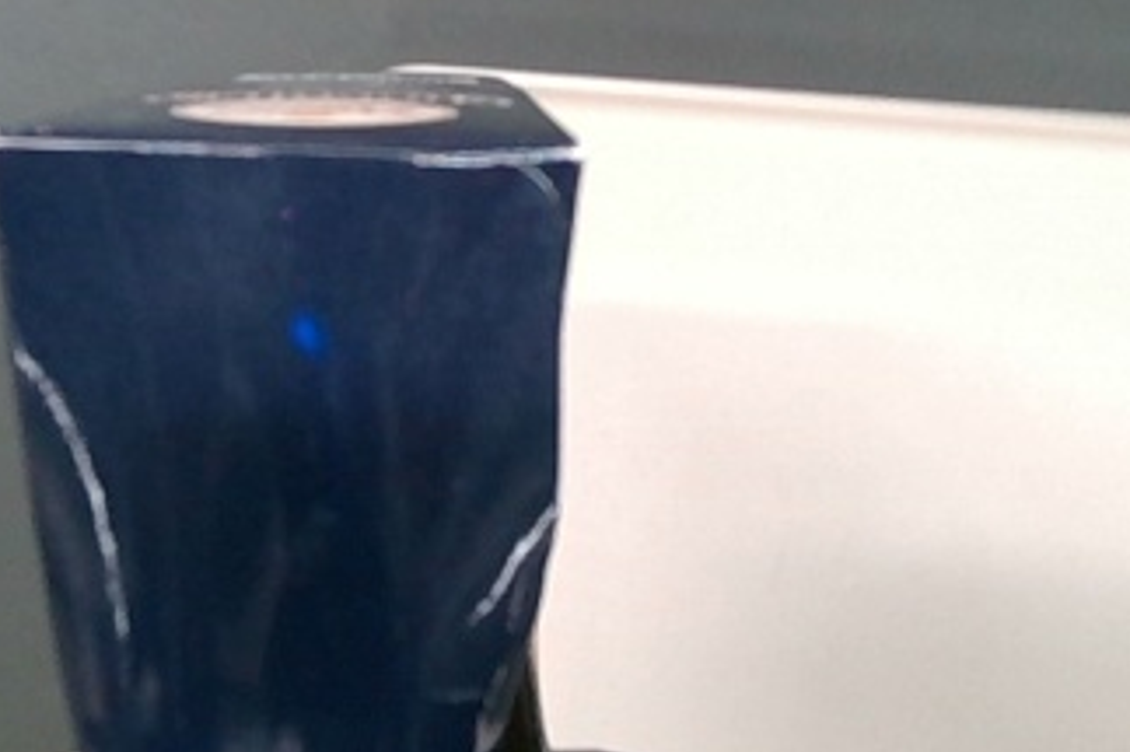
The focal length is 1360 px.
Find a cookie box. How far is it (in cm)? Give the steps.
Pixel: (292, 540)
Opposite edges: (49, 605), (550, 526)
Apparent size = √((550 - 49)² + (605 - 526)²) = 507 px
Physical size ≈ 3.5 cm
Depth = focal length · physical size / apparent size = 1360 · 3.5 / 507 = 9.4 cm
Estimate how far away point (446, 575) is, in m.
0.094
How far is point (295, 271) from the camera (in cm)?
8.7
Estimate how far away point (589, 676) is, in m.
0.377
